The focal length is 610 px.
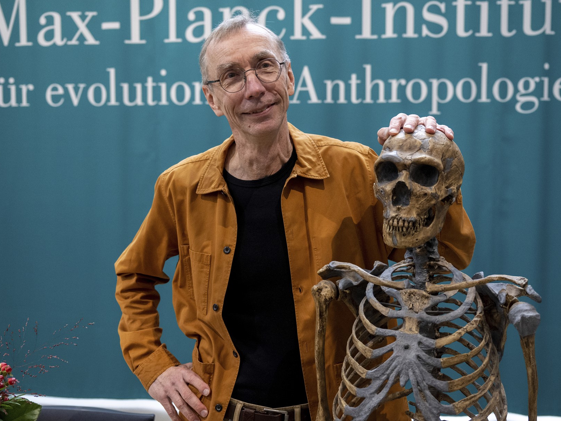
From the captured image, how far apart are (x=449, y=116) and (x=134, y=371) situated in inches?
63.2

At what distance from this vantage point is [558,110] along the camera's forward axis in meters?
2.47

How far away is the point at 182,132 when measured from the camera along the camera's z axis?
2.69 metres

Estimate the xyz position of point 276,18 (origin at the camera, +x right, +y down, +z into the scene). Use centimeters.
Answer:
(-2, -81, 256)

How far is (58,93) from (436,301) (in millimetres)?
2114

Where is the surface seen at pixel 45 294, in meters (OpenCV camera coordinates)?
(-1.09, 0.39, 2.81)

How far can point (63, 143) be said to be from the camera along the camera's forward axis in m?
2.74

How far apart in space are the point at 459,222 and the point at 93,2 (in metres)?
1.97

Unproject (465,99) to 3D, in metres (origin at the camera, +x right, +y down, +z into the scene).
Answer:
(0.77, -0.46, 2.51)

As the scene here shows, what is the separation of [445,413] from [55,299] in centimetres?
215

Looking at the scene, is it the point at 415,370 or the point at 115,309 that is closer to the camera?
the point at 415,370

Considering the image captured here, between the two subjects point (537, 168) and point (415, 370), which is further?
point (537, 168)

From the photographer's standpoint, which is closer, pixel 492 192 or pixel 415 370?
pixel 415 370

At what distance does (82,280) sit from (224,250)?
137 cm

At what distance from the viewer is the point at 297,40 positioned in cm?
256

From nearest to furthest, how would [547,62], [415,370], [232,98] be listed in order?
1. [415,370]
2. [232,98]
3. [547,62]

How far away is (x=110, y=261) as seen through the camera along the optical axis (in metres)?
2.77

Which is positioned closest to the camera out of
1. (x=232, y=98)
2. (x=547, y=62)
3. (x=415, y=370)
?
(x=415, y=370)

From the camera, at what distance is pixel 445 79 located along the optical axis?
252 cm

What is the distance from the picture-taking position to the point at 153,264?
1.85 metres

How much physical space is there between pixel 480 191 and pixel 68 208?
1.83 meters

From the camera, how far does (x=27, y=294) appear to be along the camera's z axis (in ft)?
9.25

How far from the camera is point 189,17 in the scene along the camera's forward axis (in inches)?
103
